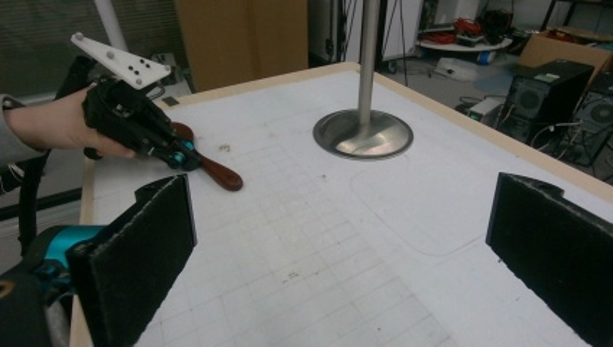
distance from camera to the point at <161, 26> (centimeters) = 251
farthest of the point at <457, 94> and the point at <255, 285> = point at <457, 94>
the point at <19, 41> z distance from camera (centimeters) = 234
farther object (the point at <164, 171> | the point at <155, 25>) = point at <155, 25>
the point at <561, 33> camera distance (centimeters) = 232
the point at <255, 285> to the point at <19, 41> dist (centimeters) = 314
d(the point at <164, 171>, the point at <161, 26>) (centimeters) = 259
